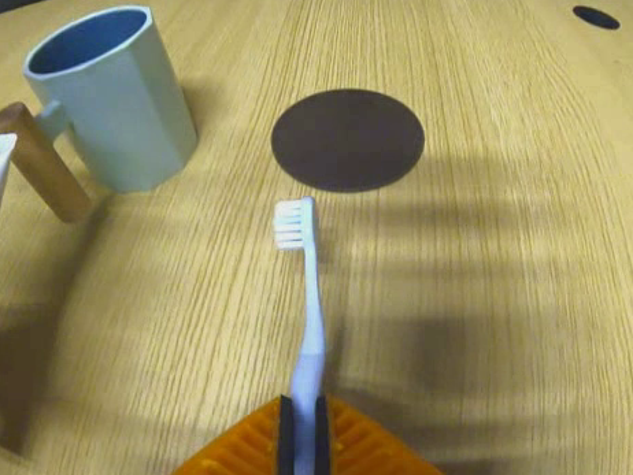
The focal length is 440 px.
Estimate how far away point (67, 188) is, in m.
0.18
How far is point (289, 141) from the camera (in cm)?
24.8
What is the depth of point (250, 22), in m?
0.36
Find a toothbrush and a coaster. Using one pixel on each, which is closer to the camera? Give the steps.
Toothbrush: at (313, 330), depth ≈ 15.7 cm
Coaster: at (348, 140), depth ≈ 24.4 cm
Compare the depths: 15.7 < 24.4
Answer: toothbrush
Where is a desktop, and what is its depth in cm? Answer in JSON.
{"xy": [582, 288], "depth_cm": 17.3}
